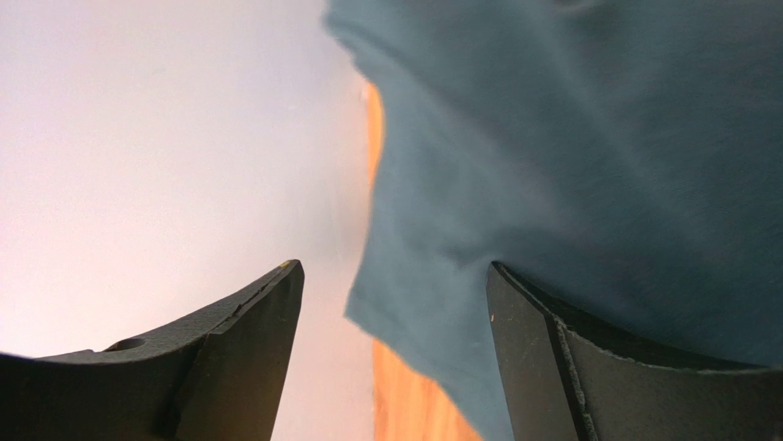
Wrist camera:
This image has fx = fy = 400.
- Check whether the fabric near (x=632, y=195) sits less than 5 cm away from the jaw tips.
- no
